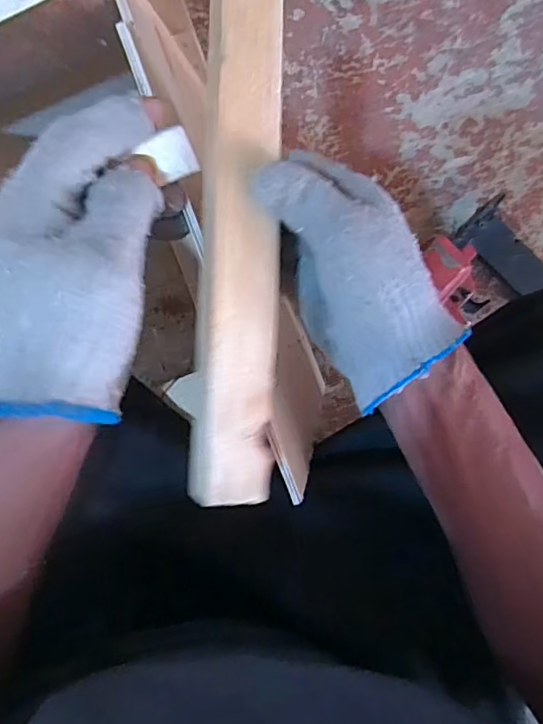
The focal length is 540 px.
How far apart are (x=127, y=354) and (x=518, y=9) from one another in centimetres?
61.2

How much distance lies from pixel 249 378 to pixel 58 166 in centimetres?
13.2

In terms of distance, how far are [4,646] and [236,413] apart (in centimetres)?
17.3

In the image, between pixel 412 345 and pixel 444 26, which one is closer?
pixel 412 345

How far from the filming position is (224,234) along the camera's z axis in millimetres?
269

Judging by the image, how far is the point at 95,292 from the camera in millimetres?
237

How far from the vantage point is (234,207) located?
271 millimetres

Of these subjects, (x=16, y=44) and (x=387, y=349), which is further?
(x=16, y=44)

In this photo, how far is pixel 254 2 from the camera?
273mm

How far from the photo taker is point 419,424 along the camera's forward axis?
29.0cm

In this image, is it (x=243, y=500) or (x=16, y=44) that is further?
(x=16, y=44)

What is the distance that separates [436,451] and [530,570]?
76mm

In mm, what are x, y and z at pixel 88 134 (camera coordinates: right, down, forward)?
(-82, -105, 249)

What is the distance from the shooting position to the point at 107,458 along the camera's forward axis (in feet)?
1.188

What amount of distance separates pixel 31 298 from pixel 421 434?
20.1cm

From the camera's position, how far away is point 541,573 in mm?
275

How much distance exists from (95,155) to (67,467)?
0.153m

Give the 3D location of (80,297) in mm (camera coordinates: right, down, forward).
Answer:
(-80, -28, 236)

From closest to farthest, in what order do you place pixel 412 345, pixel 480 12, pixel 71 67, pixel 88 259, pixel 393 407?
pixel 88 259 < pixel 412 345 < pixel 393 407 < pixel 71 67 < pixel 480 12

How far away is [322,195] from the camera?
10.28 inches

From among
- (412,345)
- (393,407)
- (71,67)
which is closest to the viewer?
(412,345)

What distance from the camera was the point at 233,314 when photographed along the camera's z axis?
0.270 meters

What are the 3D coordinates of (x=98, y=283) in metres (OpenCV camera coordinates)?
(-0.073, -0.035, 0.237)
